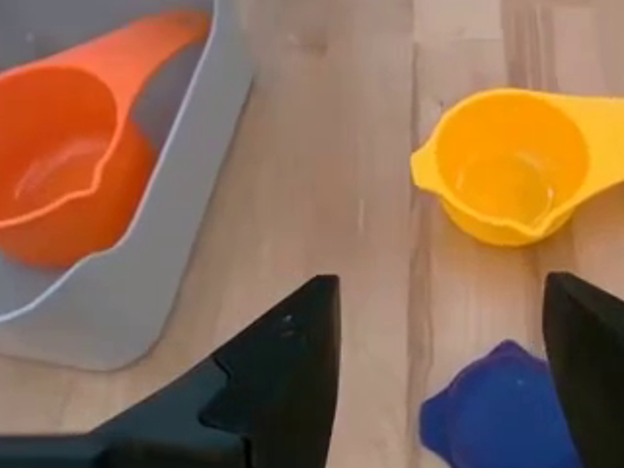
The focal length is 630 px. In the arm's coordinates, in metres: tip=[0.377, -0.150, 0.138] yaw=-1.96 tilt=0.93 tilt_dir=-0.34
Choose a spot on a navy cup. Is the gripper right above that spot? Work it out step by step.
Navy cup: pixel (506, 426)
Going straight down, the gripper lands at: (440, 466)
Offset right in the picture ≈ 0.023 m
Offset up in the picture ≈ 0.008 m
Picture right, in the arm's axes = (cos(yaw), sin(yaw)) = (cos(-1.96), sin(-1.96)) = (-0.379, -0.925)
Picture up, in the arm's axes = (-sin(yaw), cos(yaw)) = (0.925, -0.379)
Move = offset right * picture right + offset up * picture up = 0.023 * (-0.379, -0.925) + 0.008 * (0.925, -0.379) = (-0.001, -0.024) m
New position = tip + move = (0.377, -0.150) + (-0.001, -0.024) = (0.376, -0.174) m
Distance to move = sqrt((-0.001)^2 + (-0.024)^2) = 0.024 m
Lined up (within 0.02 m)? 0.024 >= 0.02, so no
